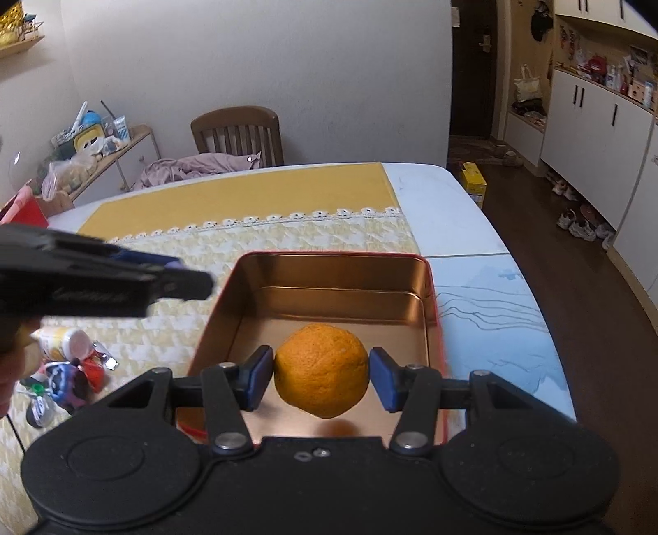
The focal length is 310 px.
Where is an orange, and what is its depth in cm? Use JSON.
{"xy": [320, 364], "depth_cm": 12.8}
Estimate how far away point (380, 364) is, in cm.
11.6
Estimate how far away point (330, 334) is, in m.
0.138
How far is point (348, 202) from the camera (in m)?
0.458
